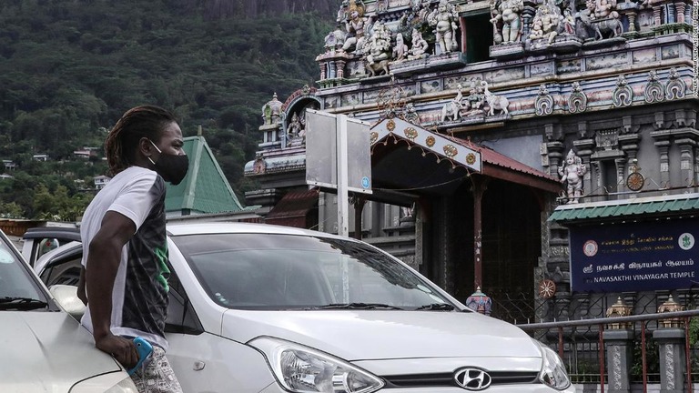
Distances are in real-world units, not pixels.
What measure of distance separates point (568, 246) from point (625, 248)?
7.16ft

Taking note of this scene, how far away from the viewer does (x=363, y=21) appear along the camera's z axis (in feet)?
95.3

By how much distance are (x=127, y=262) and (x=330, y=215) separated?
75.3ft

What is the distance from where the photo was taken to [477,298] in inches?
822

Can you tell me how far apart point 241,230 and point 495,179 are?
58.6 ft

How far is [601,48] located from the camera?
24.0m

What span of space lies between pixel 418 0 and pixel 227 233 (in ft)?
70.8

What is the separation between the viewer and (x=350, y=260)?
705cm

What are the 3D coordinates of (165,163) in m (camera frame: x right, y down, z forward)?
(-0.86, -0.15, 5.48)

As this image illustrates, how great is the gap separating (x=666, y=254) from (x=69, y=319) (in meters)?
17.6

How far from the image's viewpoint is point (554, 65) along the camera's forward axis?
80.3 feet

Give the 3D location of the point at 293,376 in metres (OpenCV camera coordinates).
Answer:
(-0.26, 0.85, 5.54)

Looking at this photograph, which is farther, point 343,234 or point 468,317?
point 343,234

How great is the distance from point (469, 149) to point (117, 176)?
650 inches

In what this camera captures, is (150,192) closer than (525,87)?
Yes

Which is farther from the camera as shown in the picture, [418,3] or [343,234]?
[418,3]

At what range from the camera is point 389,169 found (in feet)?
77.4

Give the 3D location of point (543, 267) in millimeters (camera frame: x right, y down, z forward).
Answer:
(3946, 1451, 23844)

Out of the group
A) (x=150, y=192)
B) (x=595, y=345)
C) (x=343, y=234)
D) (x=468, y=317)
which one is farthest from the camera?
(x=595, y=345)

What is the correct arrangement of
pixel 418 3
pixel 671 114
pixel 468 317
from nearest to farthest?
pixel 468 317 → pixel 671 114 → pixel 418 3

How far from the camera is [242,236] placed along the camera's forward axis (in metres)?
6.90

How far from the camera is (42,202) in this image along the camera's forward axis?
57.3 meters

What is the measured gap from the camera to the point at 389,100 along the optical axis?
26984mm
